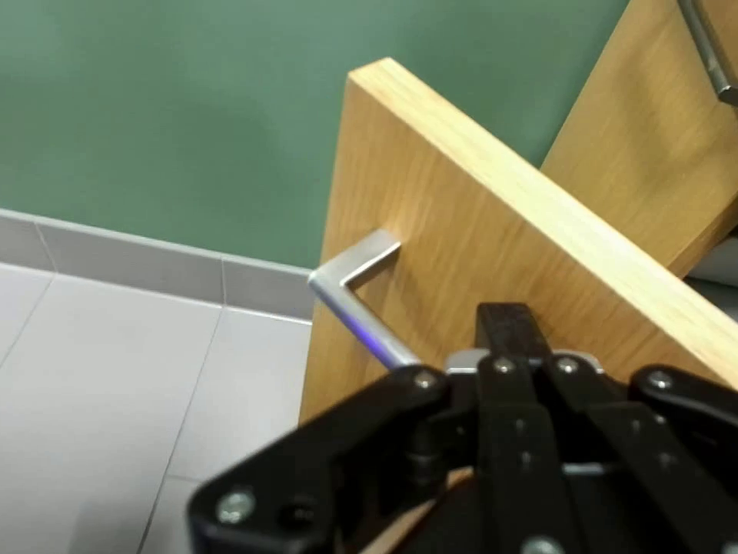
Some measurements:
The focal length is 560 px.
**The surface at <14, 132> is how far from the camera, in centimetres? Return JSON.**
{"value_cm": 87.8}

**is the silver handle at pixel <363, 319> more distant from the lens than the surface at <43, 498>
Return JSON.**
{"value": false}

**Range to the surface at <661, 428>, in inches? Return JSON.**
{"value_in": 3.7}

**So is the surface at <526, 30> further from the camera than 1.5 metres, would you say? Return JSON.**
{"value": false}

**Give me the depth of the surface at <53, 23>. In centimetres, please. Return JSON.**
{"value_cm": 72.8}

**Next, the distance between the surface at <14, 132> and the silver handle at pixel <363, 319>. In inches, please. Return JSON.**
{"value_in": 35.6}

